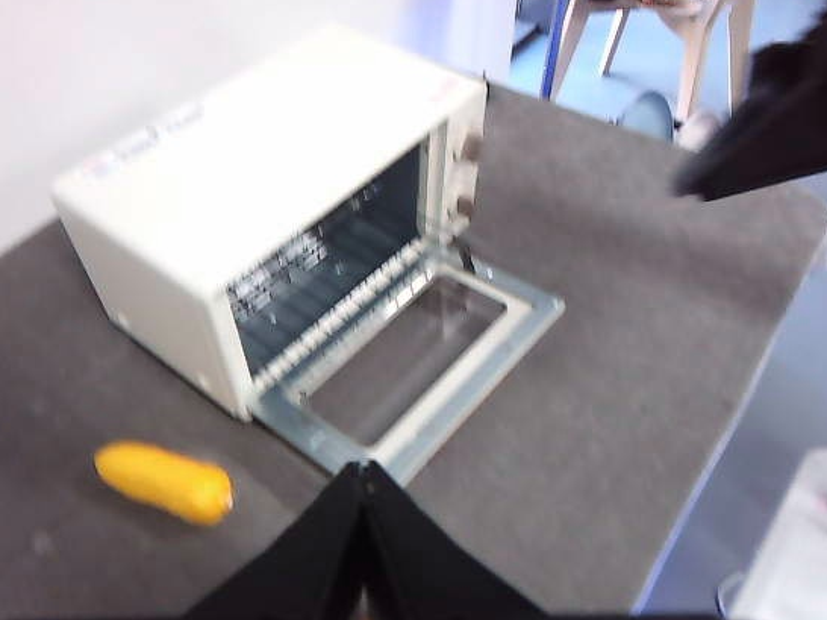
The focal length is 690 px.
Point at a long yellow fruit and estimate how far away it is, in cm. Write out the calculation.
Location: (156, 476)
Endpoints: (94, 459), (232, 502)
Apparent size = sqrt((232 - 94)**2 + (502 - 459)**2) = 145 px
True size ~ 13.3 cm
Depth = focal length * true size / apparent size = 690 * 13.3 / 145 = 63.3 cm
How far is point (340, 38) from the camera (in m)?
0.72
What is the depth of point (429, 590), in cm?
8.3
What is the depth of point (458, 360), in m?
0.70
